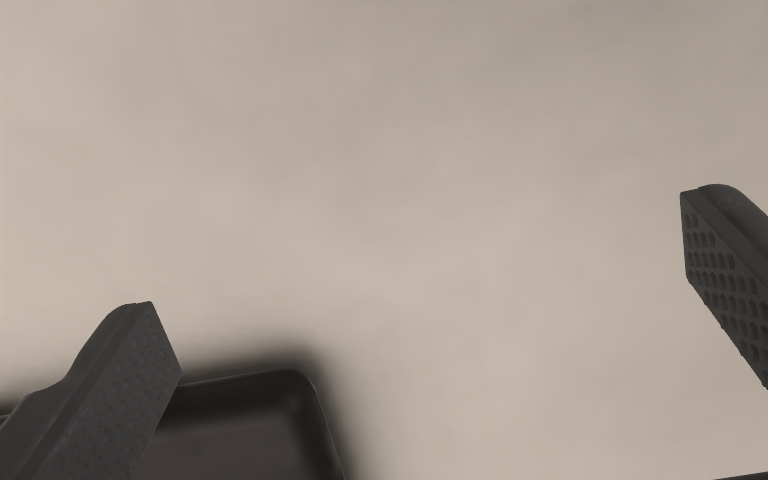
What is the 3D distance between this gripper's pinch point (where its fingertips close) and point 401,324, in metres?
0.07

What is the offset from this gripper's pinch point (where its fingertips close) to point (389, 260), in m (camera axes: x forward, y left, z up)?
(0.057, 0.004, 0.004)

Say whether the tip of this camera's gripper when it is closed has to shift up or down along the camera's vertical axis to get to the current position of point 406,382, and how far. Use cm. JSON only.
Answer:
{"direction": "down", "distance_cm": 3.5}

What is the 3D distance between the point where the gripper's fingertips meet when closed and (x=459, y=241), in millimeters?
57

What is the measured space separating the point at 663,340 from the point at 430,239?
0.08 m

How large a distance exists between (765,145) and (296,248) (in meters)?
0.13

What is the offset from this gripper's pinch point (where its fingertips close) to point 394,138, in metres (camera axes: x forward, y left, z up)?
(0.041, 0.003, 0.038)

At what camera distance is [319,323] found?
8.65 inches

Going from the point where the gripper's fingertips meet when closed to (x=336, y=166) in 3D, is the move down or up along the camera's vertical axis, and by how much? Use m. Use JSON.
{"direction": "up", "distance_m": 0.030}

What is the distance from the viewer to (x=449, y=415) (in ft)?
0.77

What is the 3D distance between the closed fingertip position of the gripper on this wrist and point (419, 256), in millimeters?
57

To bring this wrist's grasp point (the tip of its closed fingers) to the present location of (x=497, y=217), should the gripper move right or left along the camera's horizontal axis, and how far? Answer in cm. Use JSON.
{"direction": "right", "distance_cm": 2.6}

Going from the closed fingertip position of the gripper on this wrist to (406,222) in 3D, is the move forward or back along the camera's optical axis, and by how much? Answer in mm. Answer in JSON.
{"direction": "forward", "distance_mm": 52}

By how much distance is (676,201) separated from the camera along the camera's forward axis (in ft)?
0.65

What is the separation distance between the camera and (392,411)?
9.19 inches

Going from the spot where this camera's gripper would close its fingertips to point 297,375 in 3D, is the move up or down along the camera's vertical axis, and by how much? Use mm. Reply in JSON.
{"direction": "down", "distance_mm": 31}

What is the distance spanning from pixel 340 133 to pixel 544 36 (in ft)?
0.19

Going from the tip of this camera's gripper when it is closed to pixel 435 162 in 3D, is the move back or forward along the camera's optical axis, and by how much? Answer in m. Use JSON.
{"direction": "forward", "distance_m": 0.044}

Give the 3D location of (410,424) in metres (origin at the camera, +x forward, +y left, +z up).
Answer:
(0.235, -0.009, -0.061)

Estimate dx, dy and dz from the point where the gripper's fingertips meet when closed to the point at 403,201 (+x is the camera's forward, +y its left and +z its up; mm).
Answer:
(49, 1, 21)
